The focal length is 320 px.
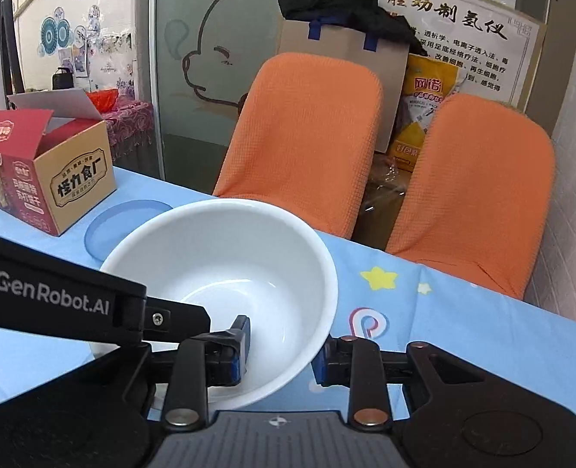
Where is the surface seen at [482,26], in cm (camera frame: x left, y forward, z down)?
(-66.3, 77.6, -70.7)

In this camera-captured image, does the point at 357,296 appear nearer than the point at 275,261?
No

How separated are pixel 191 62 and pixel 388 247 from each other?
49.52 inches

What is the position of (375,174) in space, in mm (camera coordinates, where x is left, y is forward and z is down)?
(-270, 969, -187)

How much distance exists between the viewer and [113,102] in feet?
4.761

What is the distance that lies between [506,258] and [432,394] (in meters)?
0.793

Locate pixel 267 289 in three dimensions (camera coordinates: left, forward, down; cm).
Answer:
(1.0, 16.2, 2.8)

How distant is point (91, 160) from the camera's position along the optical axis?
0.357 meters

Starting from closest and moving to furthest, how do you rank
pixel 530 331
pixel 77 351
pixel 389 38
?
pixel 77 351, pixel 530 331, pixel 389 38

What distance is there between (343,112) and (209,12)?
97.9 centimetres

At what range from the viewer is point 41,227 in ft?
1.090

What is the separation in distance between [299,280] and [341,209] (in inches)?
24.08

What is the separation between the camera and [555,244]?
2.344ft

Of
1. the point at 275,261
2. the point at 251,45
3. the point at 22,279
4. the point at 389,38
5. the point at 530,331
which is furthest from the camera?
the point at 251,45

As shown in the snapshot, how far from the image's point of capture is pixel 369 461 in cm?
4.3

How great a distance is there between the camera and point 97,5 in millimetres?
1321

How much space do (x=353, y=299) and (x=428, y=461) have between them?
0.269 meters

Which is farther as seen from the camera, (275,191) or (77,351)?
(275,191)

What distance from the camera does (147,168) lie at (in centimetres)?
171.3

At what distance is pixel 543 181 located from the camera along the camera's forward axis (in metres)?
0.592

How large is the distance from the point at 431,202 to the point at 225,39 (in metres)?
1.124

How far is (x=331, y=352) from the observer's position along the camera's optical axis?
0.319 ft

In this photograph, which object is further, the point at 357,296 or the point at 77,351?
the point at 357,296
